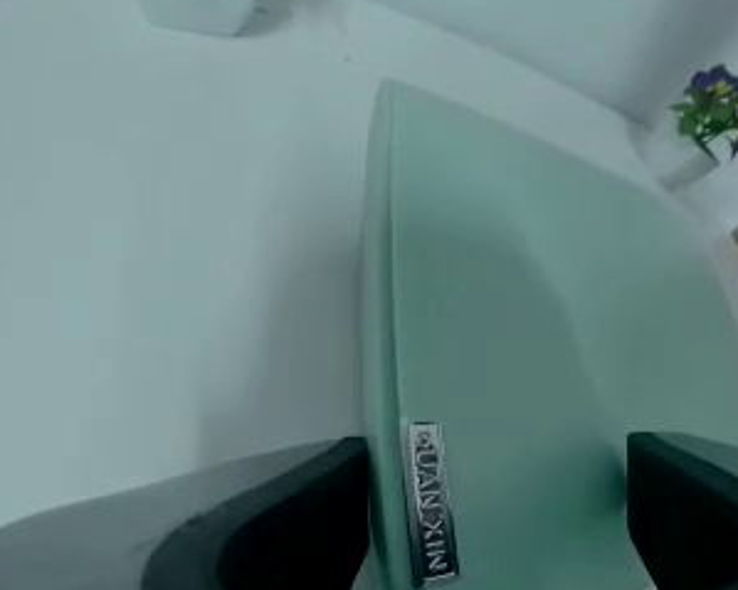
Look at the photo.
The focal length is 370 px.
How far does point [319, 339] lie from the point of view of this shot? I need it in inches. It's 5.2 in away.
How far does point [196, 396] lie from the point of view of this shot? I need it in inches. It's 4.4 in away.
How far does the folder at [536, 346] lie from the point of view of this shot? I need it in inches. It's 3.6 in away.
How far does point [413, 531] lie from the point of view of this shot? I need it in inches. It's 2.8 in away.
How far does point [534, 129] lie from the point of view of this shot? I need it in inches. It's 10.6 in away.
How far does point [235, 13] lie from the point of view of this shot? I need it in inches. It's 6.6 in away.
